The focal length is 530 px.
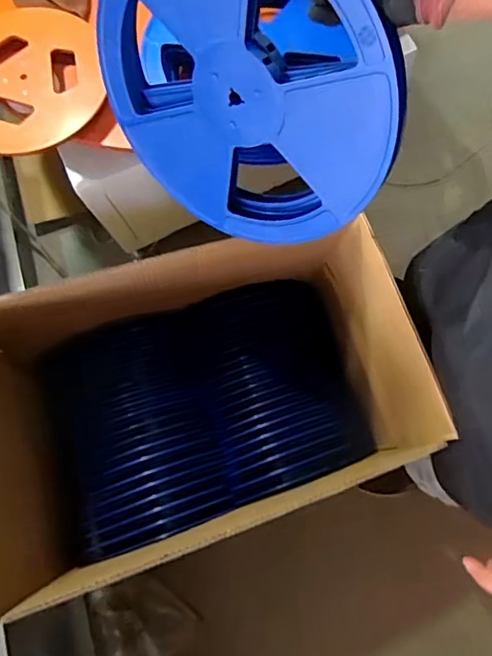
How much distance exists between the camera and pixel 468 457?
0.644 m

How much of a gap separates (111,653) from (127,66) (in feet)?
3.575

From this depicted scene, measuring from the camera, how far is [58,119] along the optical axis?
84.2 cm

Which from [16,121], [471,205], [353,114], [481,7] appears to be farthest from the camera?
[471,205]

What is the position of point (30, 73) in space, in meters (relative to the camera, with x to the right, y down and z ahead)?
(-0.351, -0.420, 0.874)

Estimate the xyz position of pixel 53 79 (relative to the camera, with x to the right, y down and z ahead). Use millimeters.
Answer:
(-316, -413, 879)

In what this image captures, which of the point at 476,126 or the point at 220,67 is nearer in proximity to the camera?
the point at 220,67

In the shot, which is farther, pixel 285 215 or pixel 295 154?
pixel 285 215

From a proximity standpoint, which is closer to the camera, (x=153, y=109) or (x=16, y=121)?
(x=153, y=109)

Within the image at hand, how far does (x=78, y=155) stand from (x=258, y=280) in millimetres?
376

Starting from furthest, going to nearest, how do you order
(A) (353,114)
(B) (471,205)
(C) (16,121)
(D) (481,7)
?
(B) (471,205) > (C) (16,121) > (A) (353,114) > (D) (481,7)

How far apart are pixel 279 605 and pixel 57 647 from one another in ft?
1.448

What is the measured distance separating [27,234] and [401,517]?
43.56 inches

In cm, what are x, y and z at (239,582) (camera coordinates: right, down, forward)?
(-0.7, 54.5, 122.2)

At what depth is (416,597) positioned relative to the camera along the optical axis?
1213 millimetres

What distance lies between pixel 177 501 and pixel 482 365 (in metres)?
0.540

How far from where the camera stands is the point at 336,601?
1.224 metres

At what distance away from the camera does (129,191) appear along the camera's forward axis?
0.963m

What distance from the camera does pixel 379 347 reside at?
83.1cm

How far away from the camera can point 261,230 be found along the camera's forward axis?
1.942 feet

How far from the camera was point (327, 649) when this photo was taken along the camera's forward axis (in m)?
1.189

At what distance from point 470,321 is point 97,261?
3.518 feet

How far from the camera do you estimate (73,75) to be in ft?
2.931
